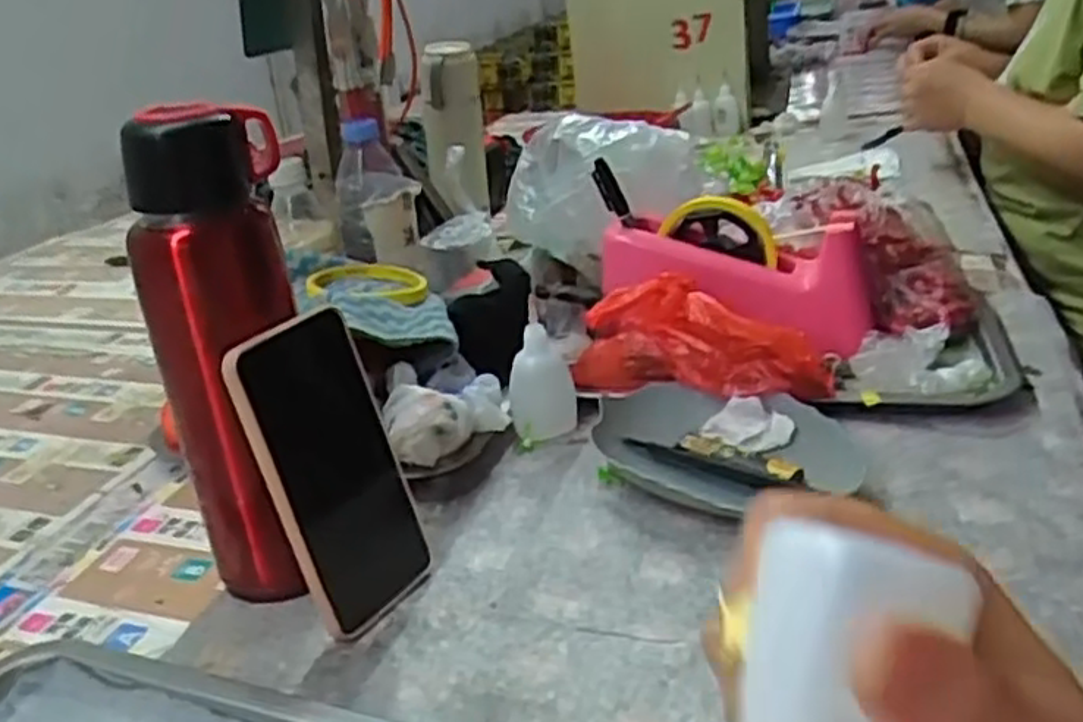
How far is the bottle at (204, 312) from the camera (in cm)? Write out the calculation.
Opposite edges: (191, 101), (243, 600)
True span: about 27.1 cm
Span in pixels = sqrt((243 - 191)^2 + (600 - 101)^2) = 502 px
Focal length: about 920 px
Distance from the camera = focal length * true span / span in pixels = 920 * 27.1 / 502 = 49.7 cm
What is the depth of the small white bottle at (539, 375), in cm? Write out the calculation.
Opposite edges: (534, 322), (547, 440)
True span: about 8.3 cm
Span in pixels = sqrt((547 - 534)^2 + (440 - 322)^2) = 119 px
Distance from the camera = focal length * true span / span in pixels = 920 * 8.3 / 119 = 64.2 cm
